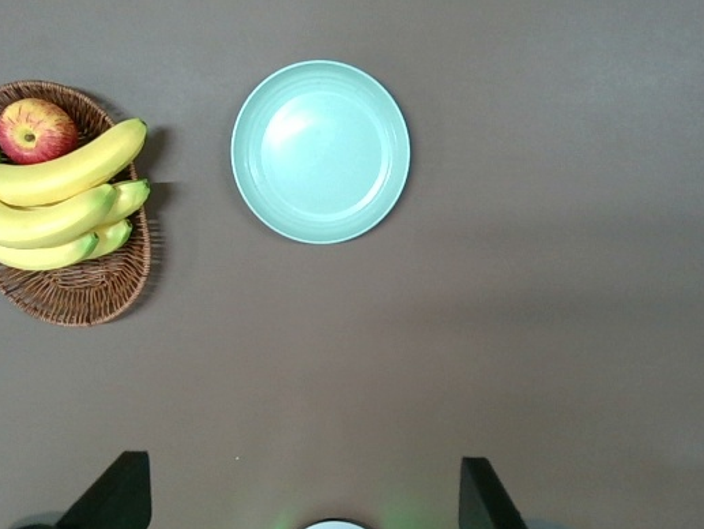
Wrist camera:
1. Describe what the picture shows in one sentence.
A wicker basket holding an apple and bananas sits beside a pale mint-green plate on a grey surface, with two dark gripper fingers at the bottom edge.
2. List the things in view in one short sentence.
There is a wicker basket, an apple, some bananas, a plate, a grey surface and dark gripper fingers.
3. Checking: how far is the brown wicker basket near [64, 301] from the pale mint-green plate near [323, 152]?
Approximately 36.5 cm.
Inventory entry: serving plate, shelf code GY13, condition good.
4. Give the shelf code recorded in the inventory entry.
Shelf code GY13
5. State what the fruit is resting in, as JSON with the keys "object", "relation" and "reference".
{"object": "fruit", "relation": "in", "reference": "wicker basket"}
